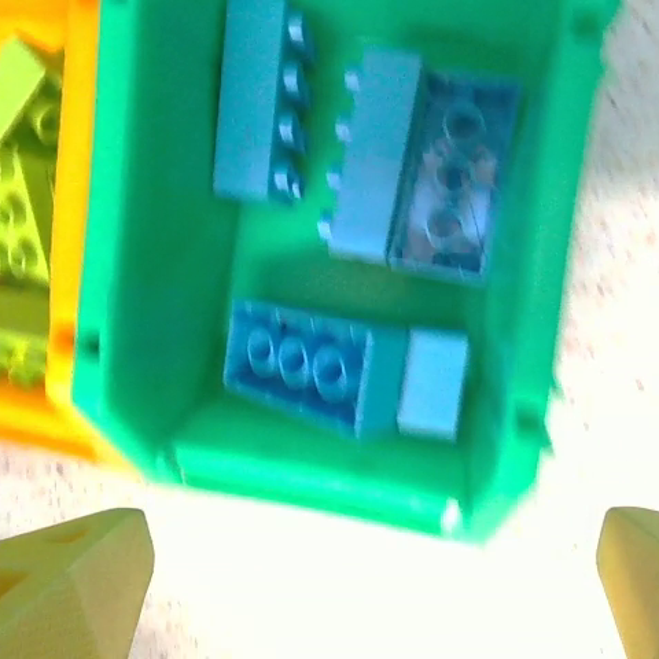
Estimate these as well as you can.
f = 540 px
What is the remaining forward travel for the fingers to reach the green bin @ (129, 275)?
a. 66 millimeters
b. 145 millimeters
a.

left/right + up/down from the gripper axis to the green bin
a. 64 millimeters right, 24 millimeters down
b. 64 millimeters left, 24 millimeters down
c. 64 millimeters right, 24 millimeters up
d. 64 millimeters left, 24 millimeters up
d.

